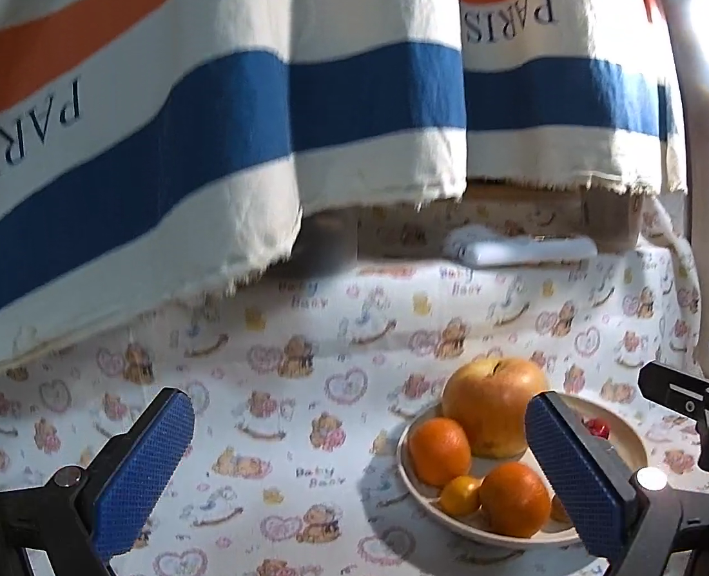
In this picture, how far from the camera is the point at (147, 424)?

8.6 centimeters.

What's the z-distance of the point at (185, 196) from the camera?

18.0 centimeters.

Give me the direct distance from the point at (457, 535) to the point at (70, 381).

31.9 centimeters.

Camera distance of the point at (245, 138)?

17.6 centimeters.

Could you estimate how far the point at (457, 535) is from the camera?

21.0 centimeters.

